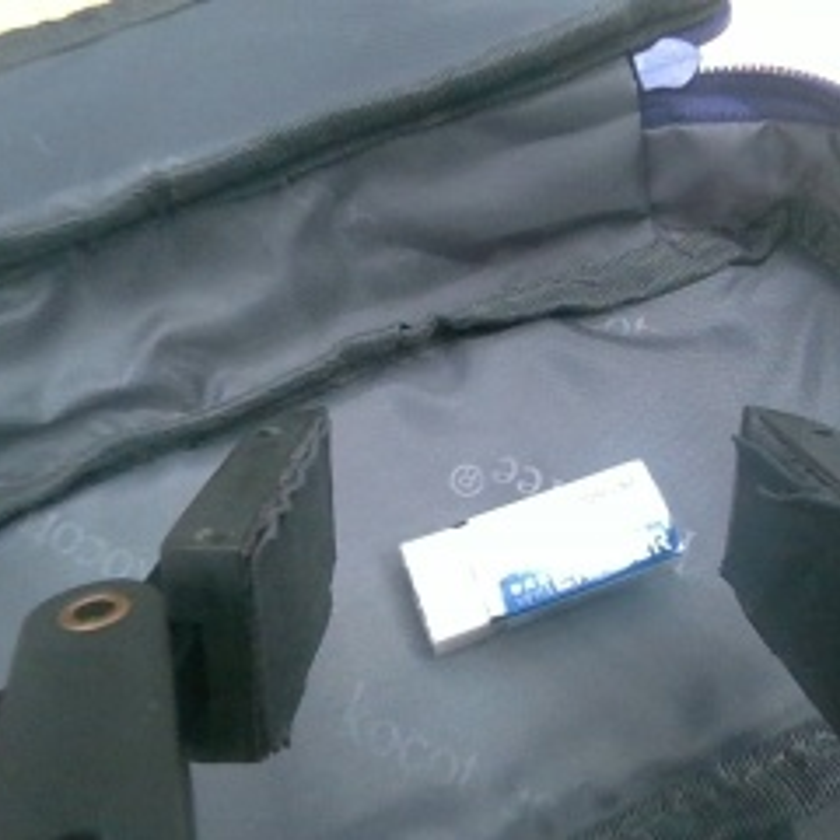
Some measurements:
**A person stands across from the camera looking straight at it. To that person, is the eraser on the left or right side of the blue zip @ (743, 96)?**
right

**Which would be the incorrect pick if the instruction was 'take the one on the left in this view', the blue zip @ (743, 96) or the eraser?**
the blue zip

